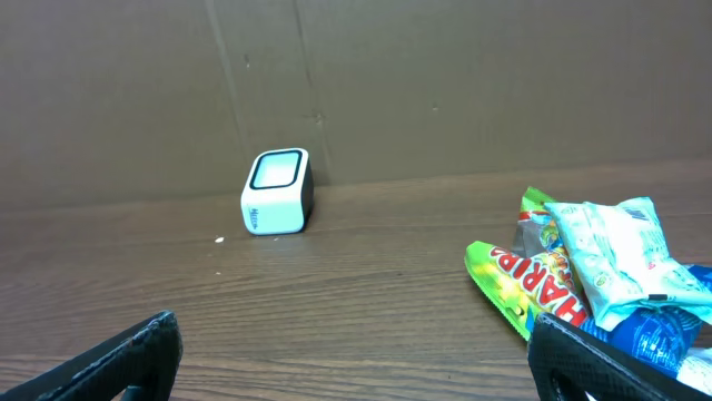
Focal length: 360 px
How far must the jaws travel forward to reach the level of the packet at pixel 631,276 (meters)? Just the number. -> 0.128
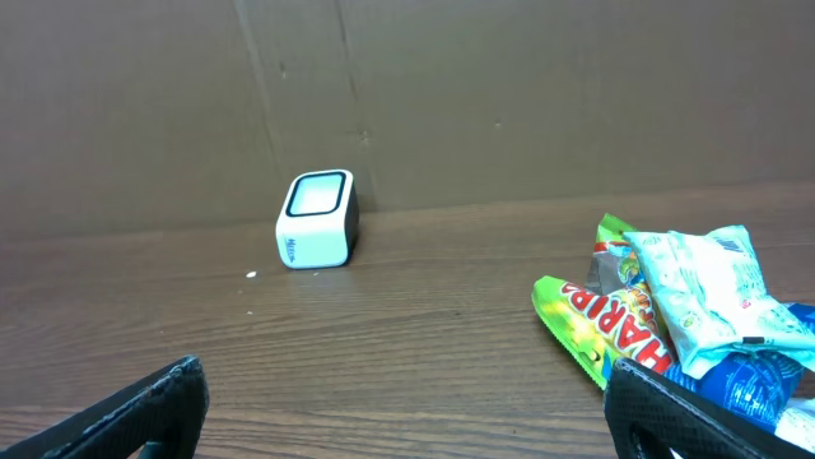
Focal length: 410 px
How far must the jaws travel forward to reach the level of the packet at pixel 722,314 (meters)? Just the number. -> 0.129
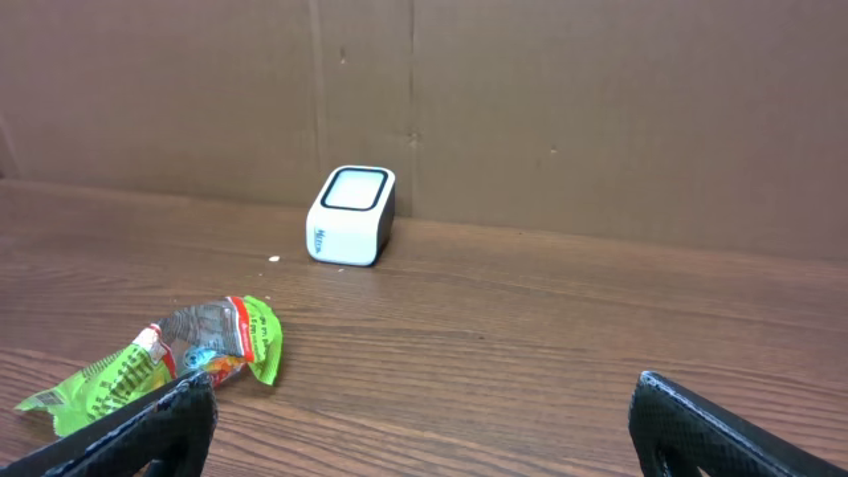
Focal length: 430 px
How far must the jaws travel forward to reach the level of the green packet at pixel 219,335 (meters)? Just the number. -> 0.199
